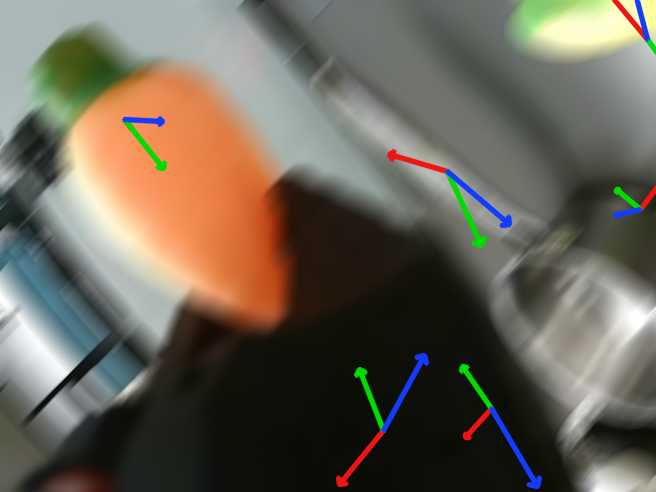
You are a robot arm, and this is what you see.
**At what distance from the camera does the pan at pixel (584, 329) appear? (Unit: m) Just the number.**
0.394

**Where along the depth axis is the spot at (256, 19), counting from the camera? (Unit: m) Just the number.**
0.518

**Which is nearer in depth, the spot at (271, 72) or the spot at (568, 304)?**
spot at (568, 304)

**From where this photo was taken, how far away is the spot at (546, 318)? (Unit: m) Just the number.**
0.401

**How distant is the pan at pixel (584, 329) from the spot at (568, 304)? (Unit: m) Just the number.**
0.035

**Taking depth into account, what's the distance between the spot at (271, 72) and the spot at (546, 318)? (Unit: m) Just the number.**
0.447

